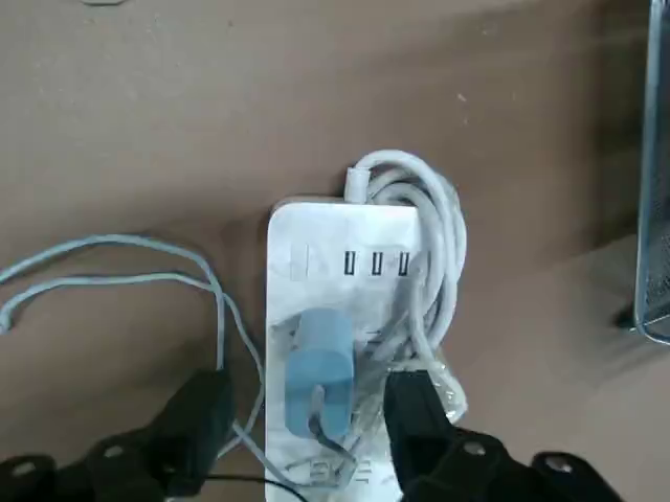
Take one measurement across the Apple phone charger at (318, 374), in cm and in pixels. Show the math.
Physical size ≈ 2.7 cm
Opposite edges: (285, 374), (354, 374)
Size in the image = 354 − 285 = 69 px
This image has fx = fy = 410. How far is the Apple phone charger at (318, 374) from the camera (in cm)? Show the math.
Distance from the camera = focal length × physical size / size in the image = 410 × 2.7 / 69 = 16.0 cm
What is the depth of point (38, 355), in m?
0.191
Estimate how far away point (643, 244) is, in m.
0.266
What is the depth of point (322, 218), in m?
0.194
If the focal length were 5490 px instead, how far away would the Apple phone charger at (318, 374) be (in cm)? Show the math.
Distance from the camera = focal length × physical size / size in the image = 5490 × 2.7 / 69 = 214.8 cm
